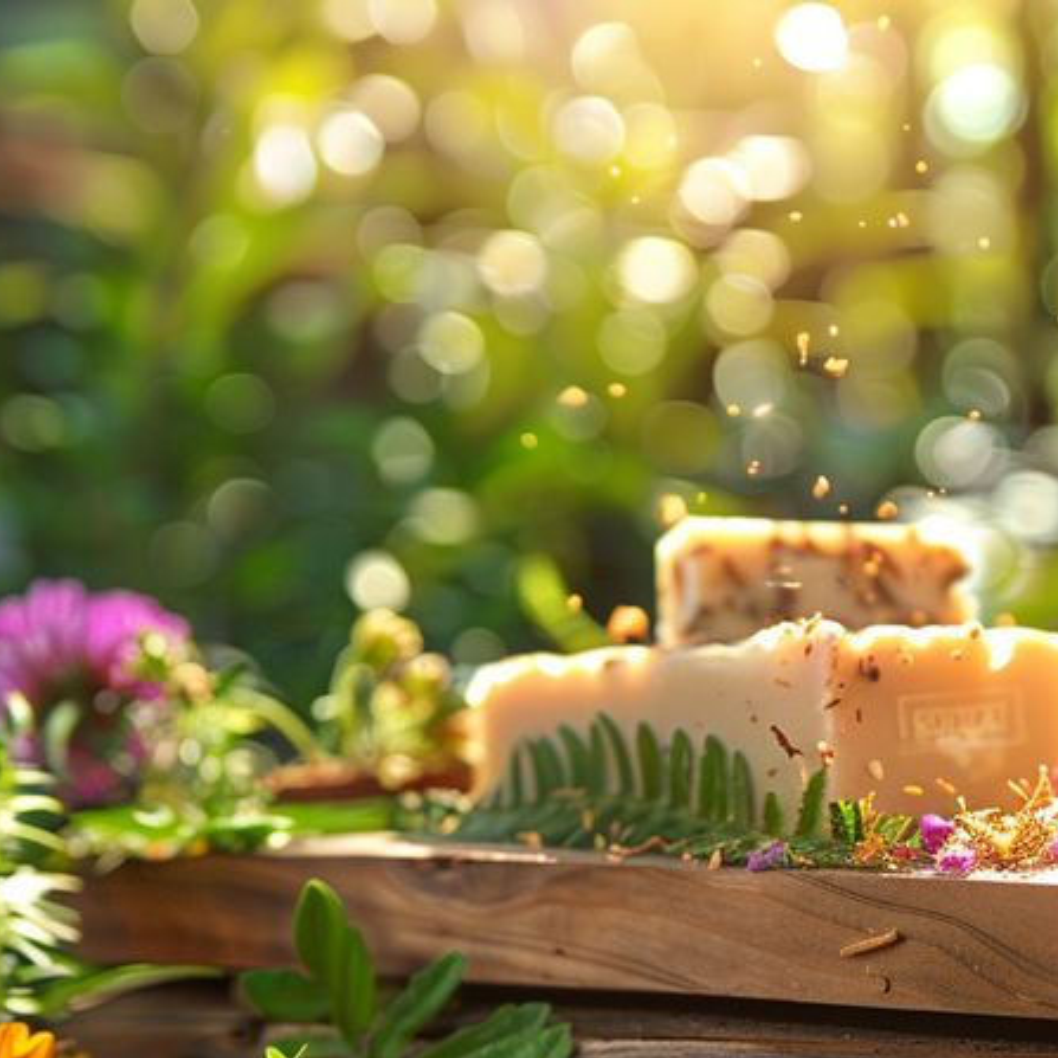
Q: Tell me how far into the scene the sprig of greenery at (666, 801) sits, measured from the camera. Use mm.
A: 776 millimetres
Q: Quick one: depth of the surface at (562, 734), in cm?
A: 81.0 centimetres
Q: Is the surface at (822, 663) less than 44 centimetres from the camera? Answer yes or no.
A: no
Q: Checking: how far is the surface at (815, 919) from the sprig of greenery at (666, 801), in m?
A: 0.088 metres
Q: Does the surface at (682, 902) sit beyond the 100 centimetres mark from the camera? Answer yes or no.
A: no
